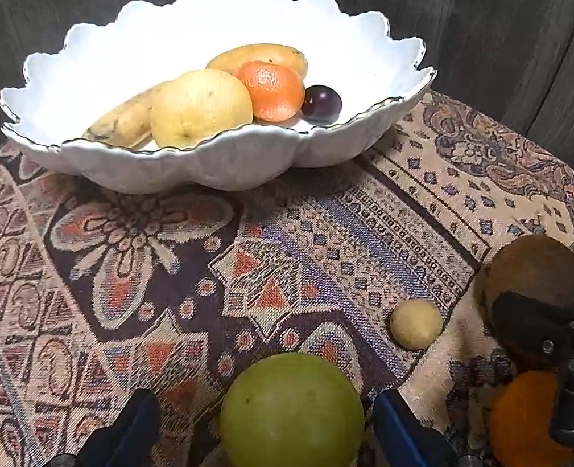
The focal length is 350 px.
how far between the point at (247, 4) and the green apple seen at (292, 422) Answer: 13.6 inches
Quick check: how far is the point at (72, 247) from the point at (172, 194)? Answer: 2.5 inches
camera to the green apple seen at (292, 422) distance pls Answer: 3.4 inches
